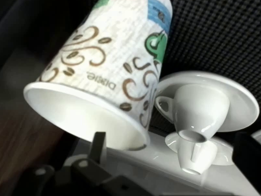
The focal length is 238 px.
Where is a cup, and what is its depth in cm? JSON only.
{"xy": [105, 57], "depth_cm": 14.2}
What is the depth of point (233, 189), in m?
0.461
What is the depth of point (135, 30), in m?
0.157
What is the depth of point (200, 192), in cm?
47.0
